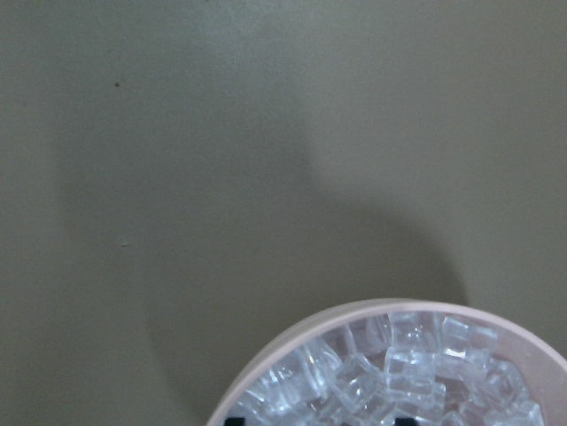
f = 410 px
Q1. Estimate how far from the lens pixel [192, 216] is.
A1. The depth is 255 millimeters.

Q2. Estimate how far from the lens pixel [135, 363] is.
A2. The depth is 255 millimeters.

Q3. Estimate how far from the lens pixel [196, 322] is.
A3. The depth is 258 millimeters.

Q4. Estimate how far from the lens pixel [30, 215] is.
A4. The depth is 245 millimeters.

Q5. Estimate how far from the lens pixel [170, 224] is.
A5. The depth is 254 millimeters.

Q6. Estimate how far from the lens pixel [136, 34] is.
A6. The depth is 247 millimeters.

